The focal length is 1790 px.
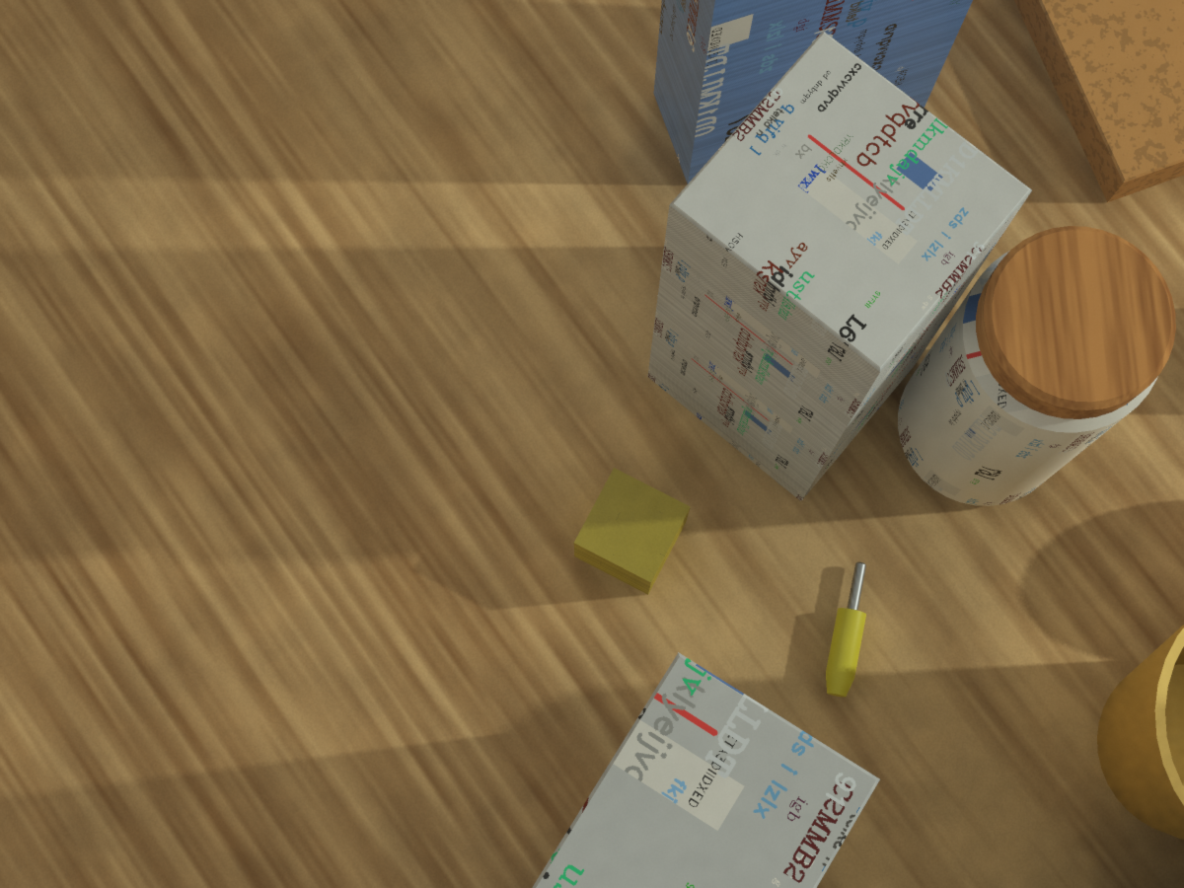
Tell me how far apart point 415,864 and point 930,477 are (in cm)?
22.8

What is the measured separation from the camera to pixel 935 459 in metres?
0.621

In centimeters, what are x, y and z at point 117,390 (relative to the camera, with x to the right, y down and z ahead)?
(-17.6, -2.0, 66.3)

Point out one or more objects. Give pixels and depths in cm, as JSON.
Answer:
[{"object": "cube", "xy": [630, 531], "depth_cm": 62.1}, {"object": "box", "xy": [819, 261], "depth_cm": 48.2}]

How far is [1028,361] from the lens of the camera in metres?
0.518

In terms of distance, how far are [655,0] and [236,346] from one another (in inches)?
8.32

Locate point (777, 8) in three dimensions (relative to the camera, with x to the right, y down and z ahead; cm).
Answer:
(5.7, -13.5, 55.3)

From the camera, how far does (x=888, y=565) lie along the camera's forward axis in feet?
2.129

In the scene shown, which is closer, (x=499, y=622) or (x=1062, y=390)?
(x=1062, y=390)

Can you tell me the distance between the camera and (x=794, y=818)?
0.427 metres

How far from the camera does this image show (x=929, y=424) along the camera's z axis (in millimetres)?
605

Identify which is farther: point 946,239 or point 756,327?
point 756,327

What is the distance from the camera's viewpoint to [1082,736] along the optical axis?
63.5 centimetres

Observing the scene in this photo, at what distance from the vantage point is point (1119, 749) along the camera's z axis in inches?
23.25

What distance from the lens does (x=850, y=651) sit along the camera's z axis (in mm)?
632

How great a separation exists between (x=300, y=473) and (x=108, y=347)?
8.8 cm

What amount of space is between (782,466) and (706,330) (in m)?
0.089

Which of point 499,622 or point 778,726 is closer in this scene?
point 778,726
